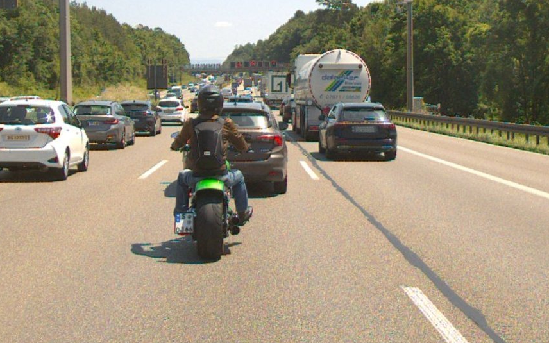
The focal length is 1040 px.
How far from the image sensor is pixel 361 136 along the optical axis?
26.7 m

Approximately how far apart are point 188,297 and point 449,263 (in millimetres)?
2973

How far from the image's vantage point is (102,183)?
19418 millimetres

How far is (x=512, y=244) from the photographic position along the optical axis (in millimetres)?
11541

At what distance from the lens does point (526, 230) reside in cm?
1273

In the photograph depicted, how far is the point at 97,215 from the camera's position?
1417 centimetres

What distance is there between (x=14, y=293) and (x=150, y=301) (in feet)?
3.90

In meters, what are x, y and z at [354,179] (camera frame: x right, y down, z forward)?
(1.61, 0.14, 20.67)

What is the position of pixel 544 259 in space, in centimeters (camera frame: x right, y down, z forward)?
(264, 82, 1018)

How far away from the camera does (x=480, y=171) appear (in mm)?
23174

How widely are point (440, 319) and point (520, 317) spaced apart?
2.03 ft

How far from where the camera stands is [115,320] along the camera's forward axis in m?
7.40

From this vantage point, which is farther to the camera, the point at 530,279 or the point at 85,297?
the point at 530,279

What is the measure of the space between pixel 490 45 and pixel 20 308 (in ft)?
223

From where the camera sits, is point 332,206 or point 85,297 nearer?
point 85,297

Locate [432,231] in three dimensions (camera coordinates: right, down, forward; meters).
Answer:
(1.91, 0.69, 12.57)

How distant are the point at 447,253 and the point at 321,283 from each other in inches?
92.3

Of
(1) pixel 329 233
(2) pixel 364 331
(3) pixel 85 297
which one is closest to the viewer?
(2) pixel 364 331

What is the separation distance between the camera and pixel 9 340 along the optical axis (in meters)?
6.69

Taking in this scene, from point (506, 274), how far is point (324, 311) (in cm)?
263

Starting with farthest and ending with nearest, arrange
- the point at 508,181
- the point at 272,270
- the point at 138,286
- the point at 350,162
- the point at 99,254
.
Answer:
the point at 350,162, the point at 508,181, the point at 99,254, the point at 272,270, the point at 138,286

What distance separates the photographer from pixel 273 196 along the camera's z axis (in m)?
17.1

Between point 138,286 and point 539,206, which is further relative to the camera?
point 539,206
